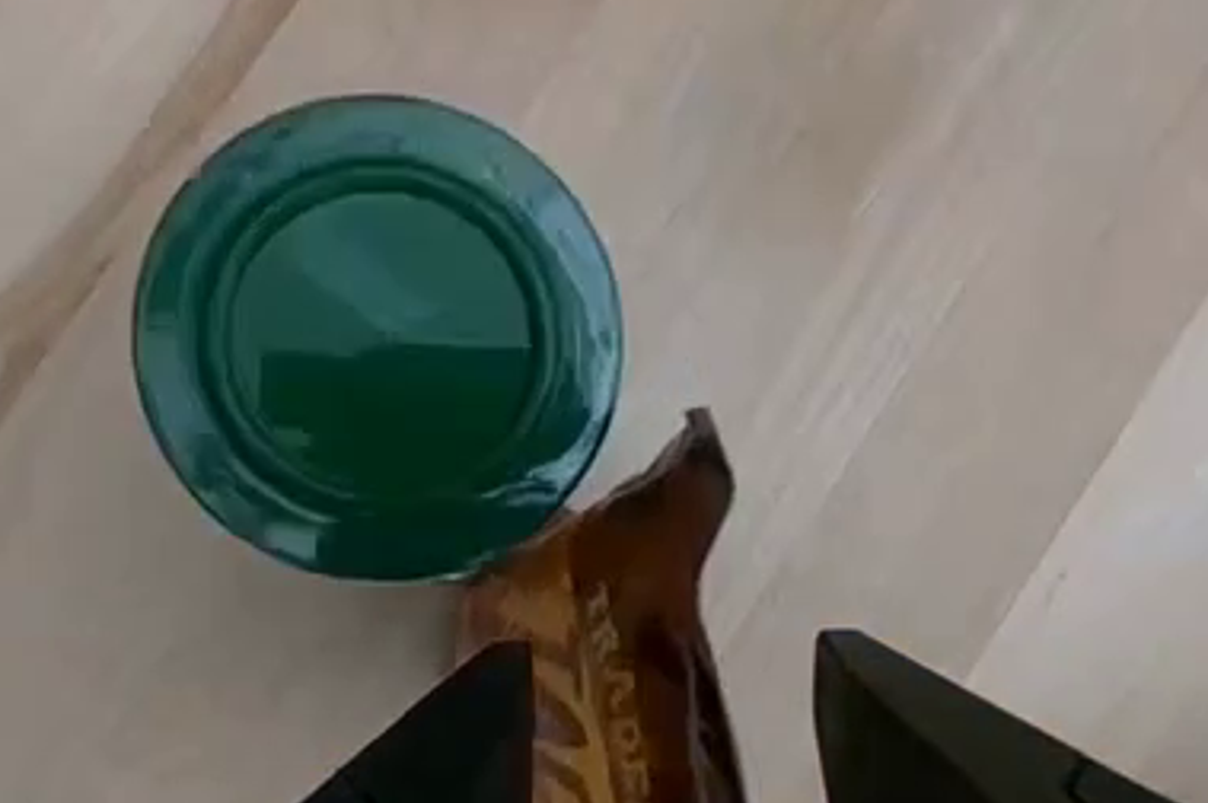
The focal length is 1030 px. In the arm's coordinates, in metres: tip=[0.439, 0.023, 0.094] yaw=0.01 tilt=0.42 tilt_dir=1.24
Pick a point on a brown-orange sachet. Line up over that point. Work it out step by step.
Brown-orange sachet: pixel (616, 782)
Where the gripper would land: (660, 676)
Gap right in the image ~ -0.004 m
Gap up in the image ~ -0.012 m
Image right, in the arm's axes = (cos(yaw), sin(yaw)) = (cos(0.01), sin(0.01)) = (1.000, 0.010)
Image up, in the arm's axes = (-sin(yaw), cos(yaw)) = (-0.010, 1.000)
Move = gap right * image right + gap up * image up = -0.004 * (1.000, 0.010) + (-0.012) * (-0.010, 1.000) = (-0.004, -0.012) m
Goal = tip + move = (0.439, 0.023) + (-0.004, -0.012) = (0.435, 0.011) m
Distance to move = sqrt((-0.004)**2 + (-0.012)**2) = 0.013 m
Lined up before moving (within 0.02 m)? 0.013 < 0.02, so yes
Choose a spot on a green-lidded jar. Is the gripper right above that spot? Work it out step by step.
Green-lidded jar: pixel (374, 329)
Where the gripper would land: (660, 676)
Gap right in the image ~ -0.030 m
Gap up in the image ~ 0.033 m
Image right, in the arm's axes = (cos(yaw), sin(yaw)) = (cos(0.01), sin(0.01)) = (1.000, 0.010)
Image up, in the arm's axes = (-sin(yaw), cos(yaw)) = (-0.010, 1.000)
Move = gap right * image right + gap up * image up = -0.030 * (1.000, 0.010) + 0.033 * (-0.010, 1.000) = (-0.030, 0.033) m
Goal = tip + move = (0.439, 0.023) + (-0.030, 0.033) = (0.409, 0.056) m
Distance to move = sqrt((-0.030)**2 + 0.033**2) = 0.045 m
Lined up (within 0.02 m)? 0.045 >= 0.02, so no
